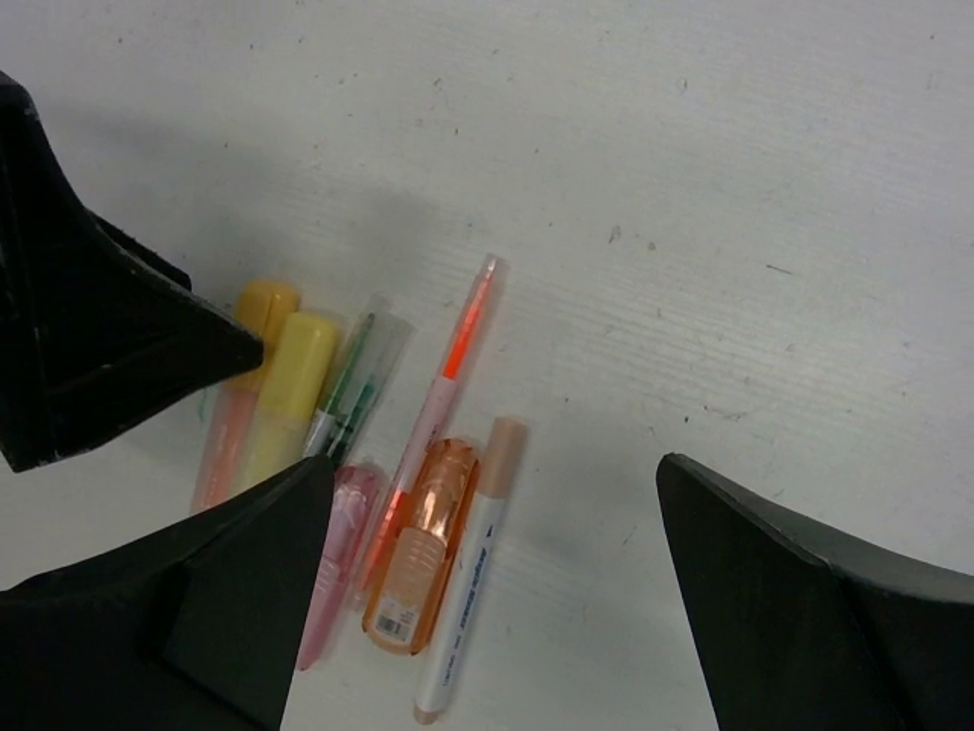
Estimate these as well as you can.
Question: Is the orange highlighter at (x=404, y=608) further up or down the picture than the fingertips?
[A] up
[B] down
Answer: [B]

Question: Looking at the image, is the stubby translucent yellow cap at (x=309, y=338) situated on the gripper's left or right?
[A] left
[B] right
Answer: [A]

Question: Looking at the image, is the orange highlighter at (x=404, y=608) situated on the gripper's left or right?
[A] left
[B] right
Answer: [A]

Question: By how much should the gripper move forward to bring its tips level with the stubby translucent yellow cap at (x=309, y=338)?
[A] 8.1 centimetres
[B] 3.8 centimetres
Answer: [A]

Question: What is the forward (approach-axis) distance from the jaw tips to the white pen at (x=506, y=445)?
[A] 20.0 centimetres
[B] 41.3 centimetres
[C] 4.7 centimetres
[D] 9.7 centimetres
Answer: [C]

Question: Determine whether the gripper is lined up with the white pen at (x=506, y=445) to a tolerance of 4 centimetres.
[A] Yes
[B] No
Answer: [B]

